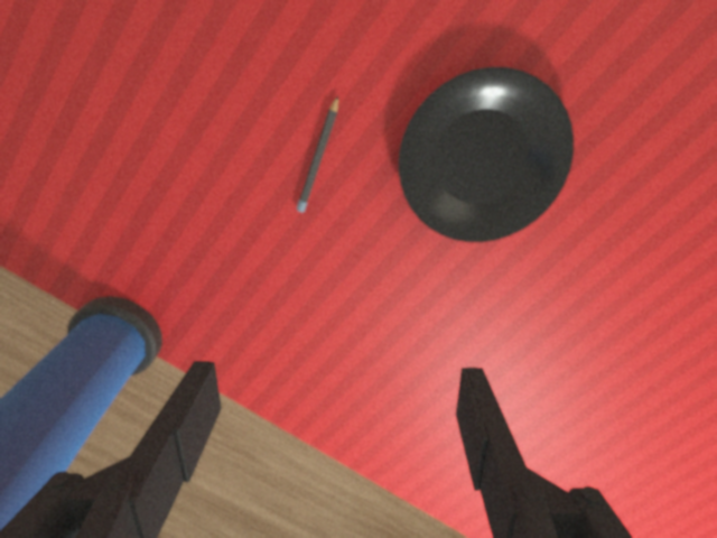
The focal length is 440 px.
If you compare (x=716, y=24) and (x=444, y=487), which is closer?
(x=716, y=24)

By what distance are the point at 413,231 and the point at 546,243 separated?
0.127 m

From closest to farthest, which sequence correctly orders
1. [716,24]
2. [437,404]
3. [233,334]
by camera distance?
1. [716,24]
2. [233,334]
3. [437,404]

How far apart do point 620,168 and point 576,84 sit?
0.284 ft

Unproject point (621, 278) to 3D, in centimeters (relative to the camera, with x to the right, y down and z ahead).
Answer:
(25.9, 0.9, 43.6)

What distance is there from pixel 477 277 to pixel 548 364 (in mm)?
139

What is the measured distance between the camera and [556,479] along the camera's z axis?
1.831ft

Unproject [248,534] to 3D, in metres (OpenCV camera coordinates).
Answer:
(-0.406, 0.975, 1.624)

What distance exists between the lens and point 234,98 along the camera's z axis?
368 millimetres

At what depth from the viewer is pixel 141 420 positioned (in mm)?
1391

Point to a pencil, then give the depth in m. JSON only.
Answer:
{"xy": [317, 156], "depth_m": 0.381}

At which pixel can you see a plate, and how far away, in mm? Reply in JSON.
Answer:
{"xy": [486, 154], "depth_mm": 381}

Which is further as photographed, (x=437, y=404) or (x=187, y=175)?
(x=437, y=404)

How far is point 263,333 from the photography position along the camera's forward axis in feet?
1.538

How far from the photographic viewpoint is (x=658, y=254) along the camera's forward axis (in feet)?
1.392

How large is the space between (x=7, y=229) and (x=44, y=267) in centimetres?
4.6

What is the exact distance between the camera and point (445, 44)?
349 mm

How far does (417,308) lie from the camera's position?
0.453 m

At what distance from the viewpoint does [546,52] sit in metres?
0.350
